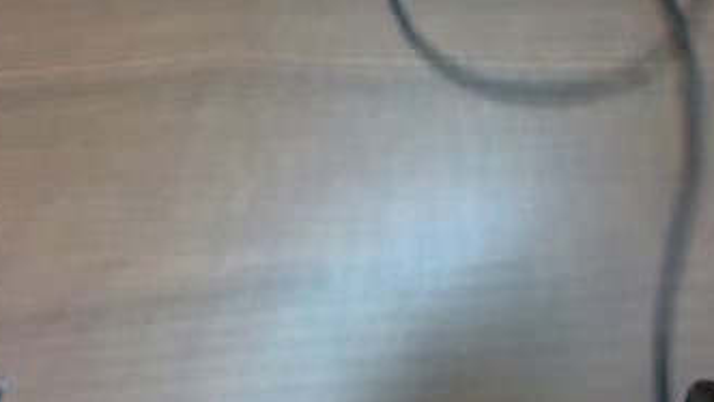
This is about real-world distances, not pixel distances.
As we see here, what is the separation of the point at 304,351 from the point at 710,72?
224mm

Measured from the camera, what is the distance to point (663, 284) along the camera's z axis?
12.02 inches

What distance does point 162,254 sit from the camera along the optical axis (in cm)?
33.4

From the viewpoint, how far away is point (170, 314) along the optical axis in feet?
1.08

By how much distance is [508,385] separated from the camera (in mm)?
306

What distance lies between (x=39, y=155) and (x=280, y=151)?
0.12m

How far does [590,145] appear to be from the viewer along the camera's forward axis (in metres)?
0.32

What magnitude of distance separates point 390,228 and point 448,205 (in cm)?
2.9

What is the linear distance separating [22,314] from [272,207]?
133 millimetres

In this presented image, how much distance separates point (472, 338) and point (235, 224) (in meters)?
0.12

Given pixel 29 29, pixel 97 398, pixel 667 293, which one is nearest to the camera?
pixel 667 293

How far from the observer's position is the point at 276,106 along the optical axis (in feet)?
1.11

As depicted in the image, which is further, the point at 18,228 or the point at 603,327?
the point at 18,228

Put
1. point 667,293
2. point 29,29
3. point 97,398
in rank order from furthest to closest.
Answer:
1. point 29,29
2. point 97,398
3. point 667,293

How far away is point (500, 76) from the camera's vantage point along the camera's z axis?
32.9cm

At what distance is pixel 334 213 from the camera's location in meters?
0.33

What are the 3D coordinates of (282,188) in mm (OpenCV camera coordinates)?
(-35, -7, 332)

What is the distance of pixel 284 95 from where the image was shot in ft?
1.11

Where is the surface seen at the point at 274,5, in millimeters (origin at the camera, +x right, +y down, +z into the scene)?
(-42, -99, 348)

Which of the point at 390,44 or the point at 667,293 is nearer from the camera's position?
the point at 667,293

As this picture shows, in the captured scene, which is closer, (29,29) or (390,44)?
(390,44)

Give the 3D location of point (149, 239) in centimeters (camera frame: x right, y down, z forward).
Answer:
(-10.0, 1.8, 33.6)

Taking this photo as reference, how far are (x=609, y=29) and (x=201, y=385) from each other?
251mm
